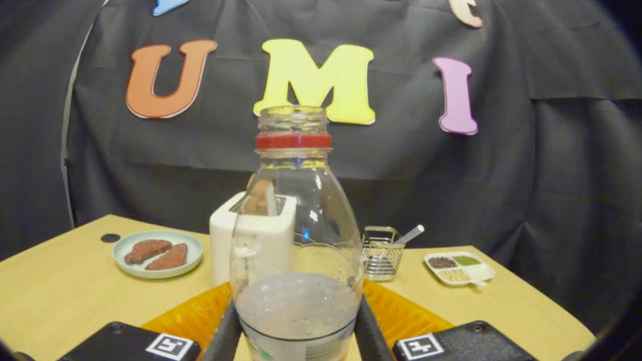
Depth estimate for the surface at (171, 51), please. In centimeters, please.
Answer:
~62.6 cm
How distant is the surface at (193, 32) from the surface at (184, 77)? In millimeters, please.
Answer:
~211 mm
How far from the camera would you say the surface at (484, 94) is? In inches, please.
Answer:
~27.9 in
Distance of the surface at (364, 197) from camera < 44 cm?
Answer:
nope
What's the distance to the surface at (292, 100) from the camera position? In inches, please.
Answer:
~26.3 in
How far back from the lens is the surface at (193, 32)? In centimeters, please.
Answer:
~62.8 cm
